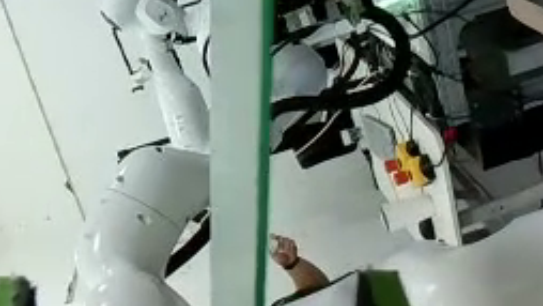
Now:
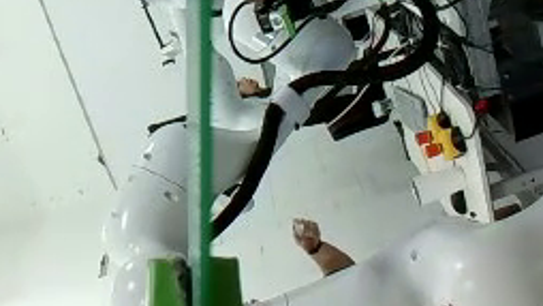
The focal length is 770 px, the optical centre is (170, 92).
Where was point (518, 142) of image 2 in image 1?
[486, 170]
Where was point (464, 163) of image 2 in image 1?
[433, 190]
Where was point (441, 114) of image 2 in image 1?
[410, 142]
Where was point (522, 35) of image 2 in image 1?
[491, 64]
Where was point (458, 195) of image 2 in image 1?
[426, 222]
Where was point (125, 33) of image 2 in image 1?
[95, 59]
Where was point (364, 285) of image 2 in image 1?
out of view
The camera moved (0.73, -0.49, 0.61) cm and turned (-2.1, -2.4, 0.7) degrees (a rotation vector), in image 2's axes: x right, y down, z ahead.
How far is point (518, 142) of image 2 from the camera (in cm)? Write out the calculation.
Same point in image 1: (486, 170)
Lens distortion: too large to triangulate
Estimated depth ≈ 242.9 cm
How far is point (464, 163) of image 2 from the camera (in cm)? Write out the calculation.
Same point in image 1: (433, 190)
Lens distortion: too large to triangulate
Estimated depth ≈ 200.1 cm
